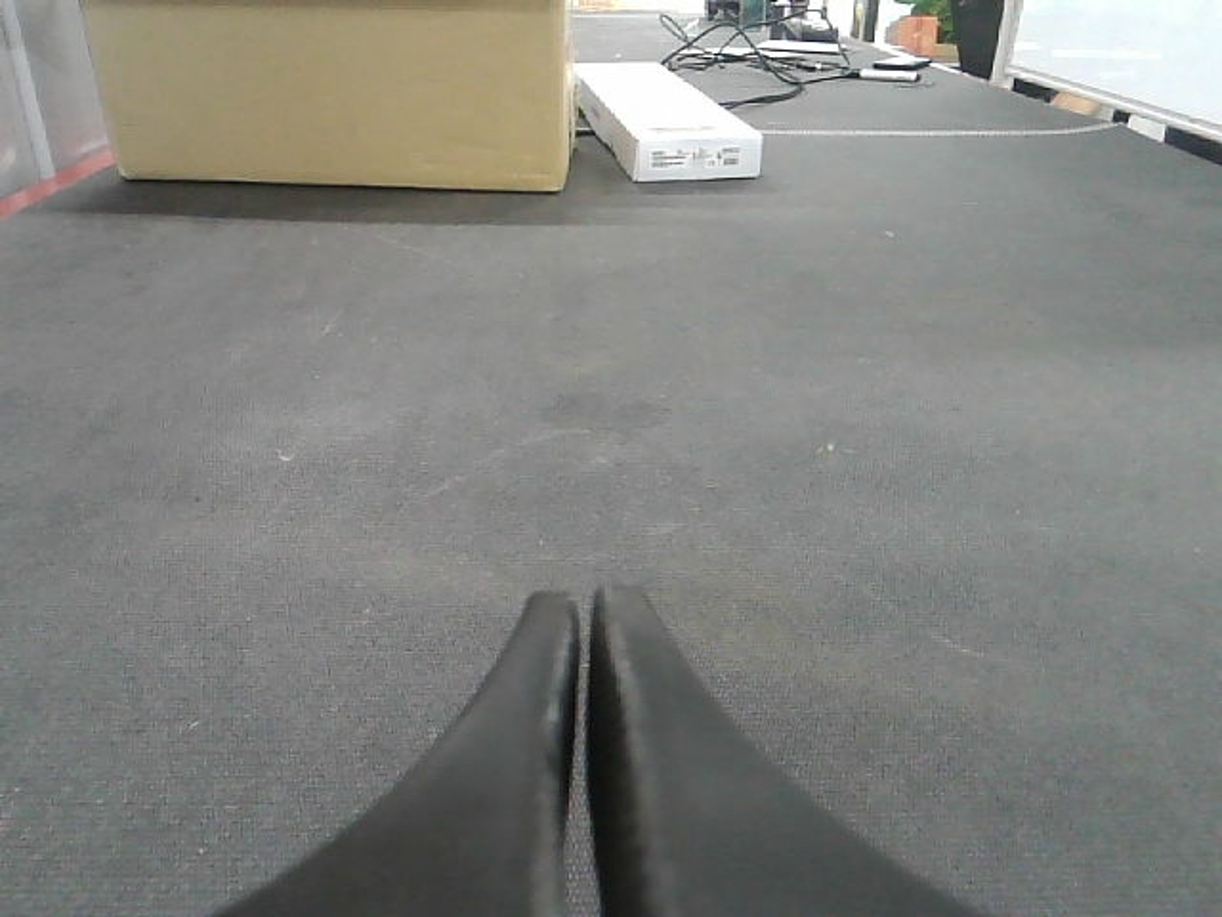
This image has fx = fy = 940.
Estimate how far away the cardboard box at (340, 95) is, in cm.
89.4
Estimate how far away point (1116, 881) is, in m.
0.270
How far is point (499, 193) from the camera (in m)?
0.967
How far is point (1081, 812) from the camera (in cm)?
29.2
